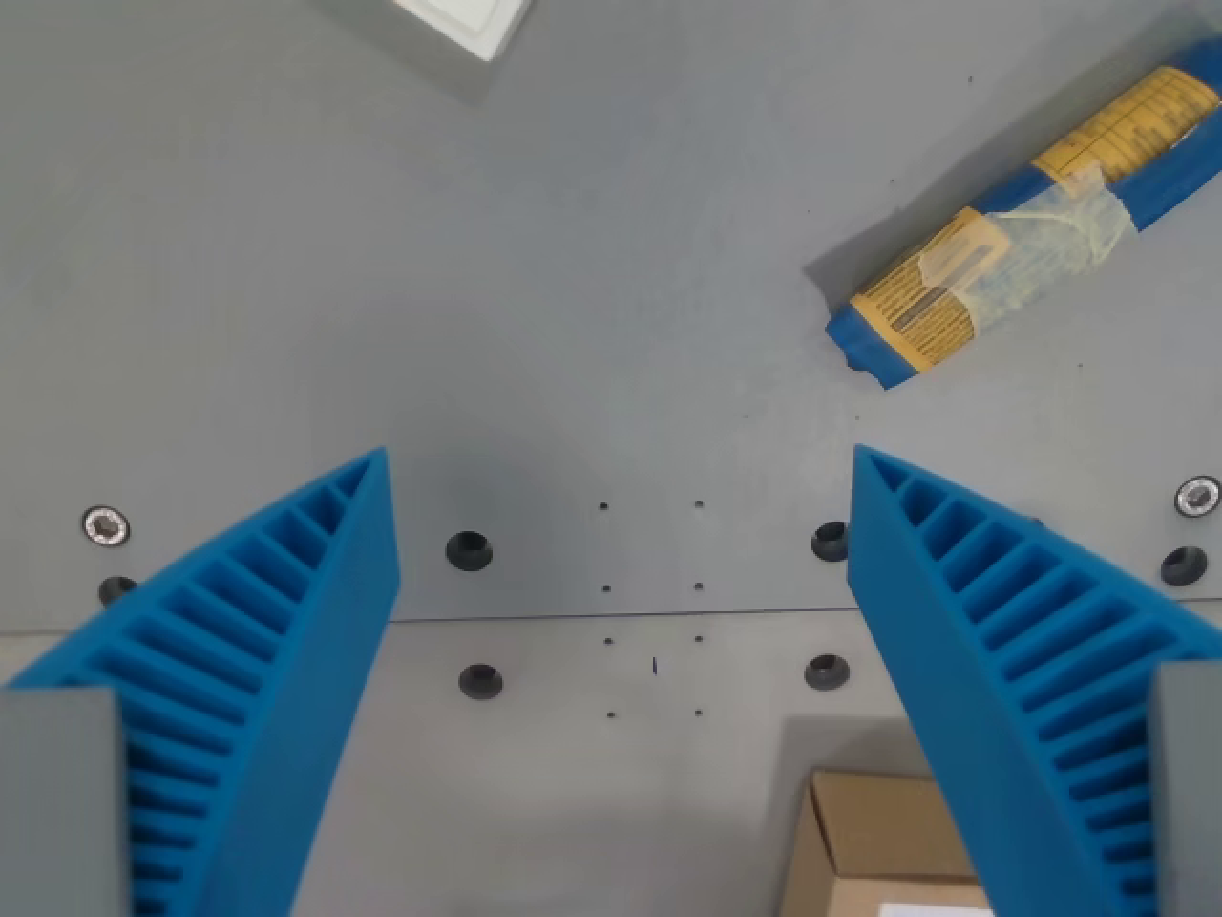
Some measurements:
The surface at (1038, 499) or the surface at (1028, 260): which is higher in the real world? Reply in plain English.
It's the surface at (1028, 260).

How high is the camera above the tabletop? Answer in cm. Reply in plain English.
The camera is at 38.7 cm.

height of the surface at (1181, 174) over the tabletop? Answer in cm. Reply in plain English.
It's 2.9 cm up.

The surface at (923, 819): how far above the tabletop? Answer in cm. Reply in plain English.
Its height is 3.0 cm.

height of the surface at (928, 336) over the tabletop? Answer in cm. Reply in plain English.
It's 2.8 cm up.

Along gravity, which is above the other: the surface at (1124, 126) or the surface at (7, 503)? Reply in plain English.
It's the surface at (1124, 126).

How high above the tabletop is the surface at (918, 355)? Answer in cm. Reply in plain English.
Its height is 2.7 cm.

